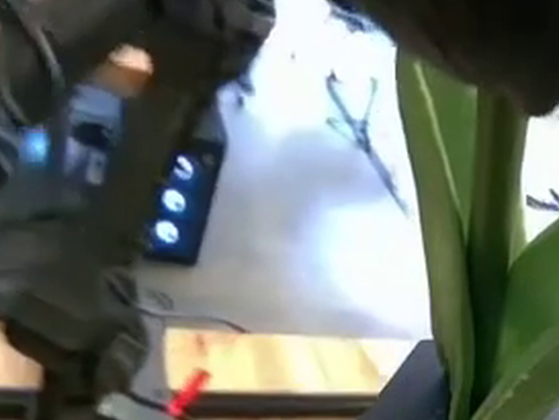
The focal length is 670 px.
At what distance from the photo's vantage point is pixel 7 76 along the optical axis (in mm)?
370

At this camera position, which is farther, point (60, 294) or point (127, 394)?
point (127, 394)

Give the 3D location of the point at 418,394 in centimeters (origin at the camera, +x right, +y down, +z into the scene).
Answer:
(1.7, 2.3, 8.0)

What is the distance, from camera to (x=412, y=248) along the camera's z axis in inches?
118.48

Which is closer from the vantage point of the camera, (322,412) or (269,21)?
(269,21)

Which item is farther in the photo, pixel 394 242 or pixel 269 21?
pixel 394 242

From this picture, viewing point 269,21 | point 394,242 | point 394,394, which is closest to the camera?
point 394,394

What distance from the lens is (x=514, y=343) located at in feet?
0.254

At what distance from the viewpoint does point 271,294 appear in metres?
2.415

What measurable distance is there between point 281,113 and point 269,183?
938 mm

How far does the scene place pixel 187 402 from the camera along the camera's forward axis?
24.24 inches

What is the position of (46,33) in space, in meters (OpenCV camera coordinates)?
(-0.119, -0.091, 0.386)

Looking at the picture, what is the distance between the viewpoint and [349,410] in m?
0.683

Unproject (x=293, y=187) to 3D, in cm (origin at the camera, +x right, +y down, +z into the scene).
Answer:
(8.1, -10.4, 324.2)

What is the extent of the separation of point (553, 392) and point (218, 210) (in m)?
2.811

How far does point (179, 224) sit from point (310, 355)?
5.270 feet

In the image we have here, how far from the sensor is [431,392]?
81 mm

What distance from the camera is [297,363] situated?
2.460ft

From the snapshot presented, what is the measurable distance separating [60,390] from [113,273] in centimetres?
10.7

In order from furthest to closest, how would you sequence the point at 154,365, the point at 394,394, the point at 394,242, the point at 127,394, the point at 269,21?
the point at 394,242, the point at 154,365, the point at 127,394, the point at 269,21, the point at 394,394

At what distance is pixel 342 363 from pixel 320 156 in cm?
295.1

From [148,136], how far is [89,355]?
0.166m

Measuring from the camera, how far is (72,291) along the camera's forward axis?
505mm
